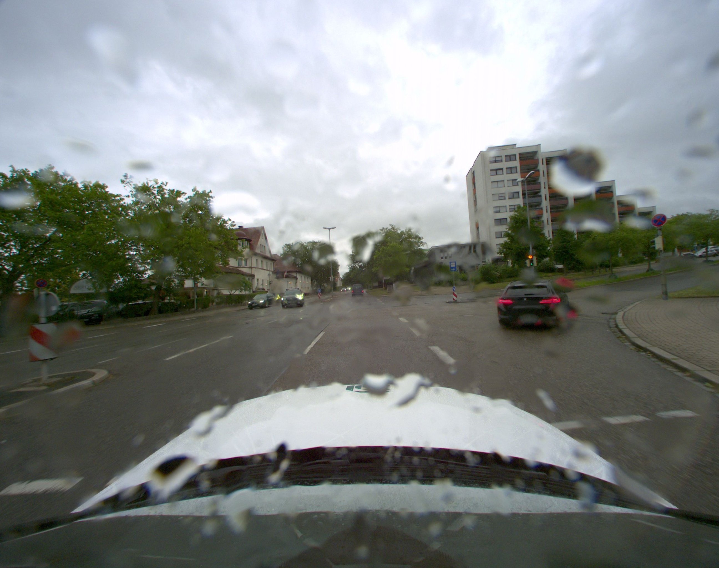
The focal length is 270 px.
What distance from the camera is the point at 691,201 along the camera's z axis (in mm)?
11715

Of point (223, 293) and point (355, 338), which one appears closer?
point (355, 338)

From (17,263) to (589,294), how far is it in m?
41.4

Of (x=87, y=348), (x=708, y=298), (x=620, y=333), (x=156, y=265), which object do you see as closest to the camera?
(x=87, y=348)

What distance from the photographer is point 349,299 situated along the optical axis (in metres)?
32.3

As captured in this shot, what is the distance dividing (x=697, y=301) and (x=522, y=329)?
30.8 ft

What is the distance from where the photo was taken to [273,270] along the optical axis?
2195 inches

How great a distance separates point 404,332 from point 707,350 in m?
6.31

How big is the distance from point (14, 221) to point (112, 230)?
21.6 ft

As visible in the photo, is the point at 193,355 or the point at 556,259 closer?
the point at 193,355

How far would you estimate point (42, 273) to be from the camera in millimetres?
20973

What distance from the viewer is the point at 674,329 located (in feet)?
22.1

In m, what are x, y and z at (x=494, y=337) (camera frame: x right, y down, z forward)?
(3.72, 1.55, 7.73)

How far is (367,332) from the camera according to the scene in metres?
8.87

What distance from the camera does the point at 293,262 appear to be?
6888 centimetres

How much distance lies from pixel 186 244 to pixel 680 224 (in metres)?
46.0

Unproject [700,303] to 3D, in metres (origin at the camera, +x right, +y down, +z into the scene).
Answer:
(12.78, 0.80, 10.23)

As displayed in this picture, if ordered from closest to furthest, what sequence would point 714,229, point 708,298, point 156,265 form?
point 708,298 < point 156,265 < point 714,229

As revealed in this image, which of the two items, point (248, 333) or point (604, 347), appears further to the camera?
point (248, 333)

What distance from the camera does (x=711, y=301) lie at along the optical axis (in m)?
10.5

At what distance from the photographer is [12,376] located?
4.16 m

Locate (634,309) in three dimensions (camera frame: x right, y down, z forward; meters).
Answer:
(10.81, 1.07, 10.79)

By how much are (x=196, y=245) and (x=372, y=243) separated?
141 feet
